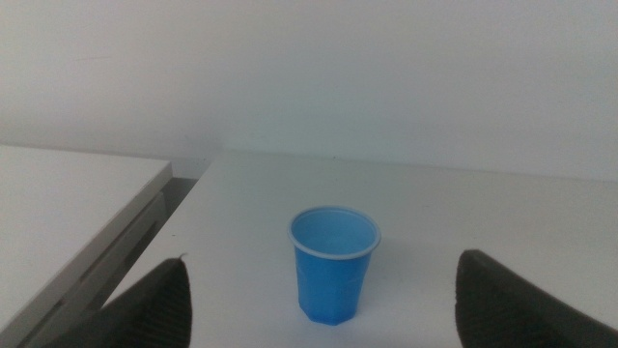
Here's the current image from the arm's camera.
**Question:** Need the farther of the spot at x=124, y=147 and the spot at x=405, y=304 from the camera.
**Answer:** The spot at x=124, y=147 is the more distant one.

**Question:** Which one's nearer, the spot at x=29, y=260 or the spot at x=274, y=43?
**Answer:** That would be the spot at x=29, y=260.

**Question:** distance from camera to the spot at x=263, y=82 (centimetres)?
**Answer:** Estimated at 61.3 cm.

